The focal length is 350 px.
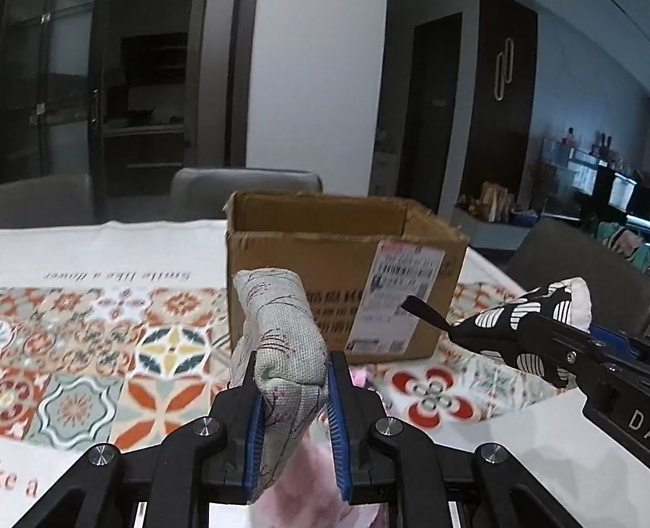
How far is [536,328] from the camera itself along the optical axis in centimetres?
13.8

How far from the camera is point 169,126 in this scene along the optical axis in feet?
9.561

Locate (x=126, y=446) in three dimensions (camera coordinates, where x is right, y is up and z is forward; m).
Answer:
(-0.164, -0.153, 0.226)

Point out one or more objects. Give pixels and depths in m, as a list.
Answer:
- mitt (520, 335): 0.141 m
- grey patterned cloth pouch (280, 335): 0.101 m

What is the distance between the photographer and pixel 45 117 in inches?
46.76

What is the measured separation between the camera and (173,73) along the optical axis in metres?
2.852

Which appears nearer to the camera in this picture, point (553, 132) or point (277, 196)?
point (277, 196)

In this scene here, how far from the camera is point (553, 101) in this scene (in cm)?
239.3

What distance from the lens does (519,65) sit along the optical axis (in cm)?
219.2

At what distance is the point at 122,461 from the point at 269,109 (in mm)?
1505

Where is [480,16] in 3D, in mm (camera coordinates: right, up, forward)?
(1248, 1910, 1991)

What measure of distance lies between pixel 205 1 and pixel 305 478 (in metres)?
1.855

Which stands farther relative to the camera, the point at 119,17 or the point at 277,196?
the point at 119,17

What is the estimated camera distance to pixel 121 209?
111.21 inches

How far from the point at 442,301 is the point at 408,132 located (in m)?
3.483

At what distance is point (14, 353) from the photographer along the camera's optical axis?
0.914 ft

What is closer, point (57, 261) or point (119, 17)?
point (57, 261)

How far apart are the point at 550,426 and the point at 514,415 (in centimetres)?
4.9
